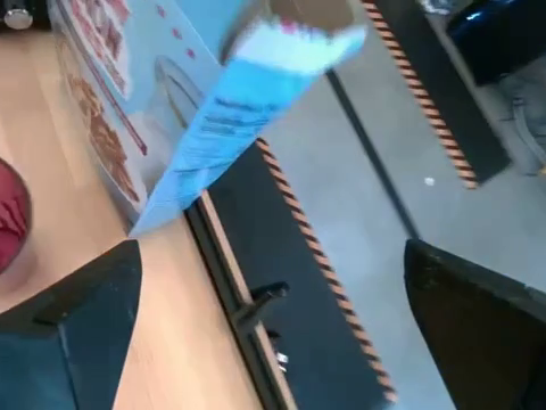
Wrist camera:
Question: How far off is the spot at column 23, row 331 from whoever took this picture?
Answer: 56 millimeters

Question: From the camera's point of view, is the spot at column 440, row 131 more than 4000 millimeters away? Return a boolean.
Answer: false

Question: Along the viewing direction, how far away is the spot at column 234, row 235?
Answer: 403 millimeters

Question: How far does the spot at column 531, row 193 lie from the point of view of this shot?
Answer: 2029 millimeters

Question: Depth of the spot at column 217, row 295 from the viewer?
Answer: 394 millimeters

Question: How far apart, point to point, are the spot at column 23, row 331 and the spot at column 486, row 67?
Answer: 2445 millimeters

